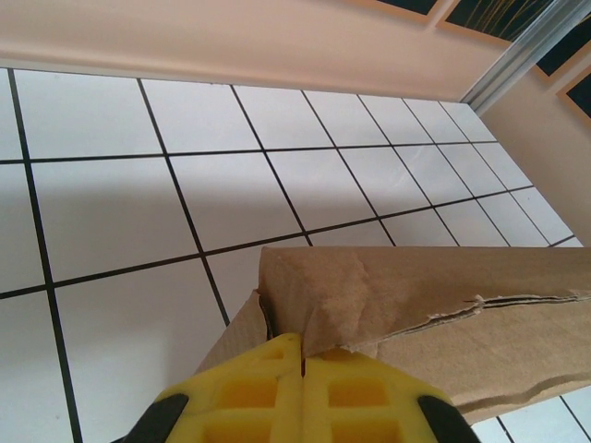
Question: camera to the spot at pixel (x=367, y=377) distance pls
A rough figure will do. Answer in a sentence.
Answer: The distance between the lens and the spot at pixel (x=367, y=377) is 7 cm.

Question: Which one is less deep in the scene, the box near (x=416, y=295) or the spot at pixel (x=86, y=239)? Answer in a sentence.
Answer: Measured from the camera, the closer of the box near (x=416, y=295) and the spot at pixel (x=86, y=239) is the box near (x=416, y=295).

Question: The spot at pixel (x=530, y=130) and the spot at pixel (x=153, y=15): which is further from the camera? Answer in a sentence.
Answer: Of the spot at pixel (x=530, y=130) and the spot at pixel (x=153, y=15), the more distant from the viewpoint is the spot at pixel (x=530, y=130).

Question: Estimate the distance between the camera and the spot at pixel (x=200, y=56). A rough figure will do. Answer in a sentence.
Answer: The spot at pixel (x=200, y=56) has a depth from the camera of 40 cm.

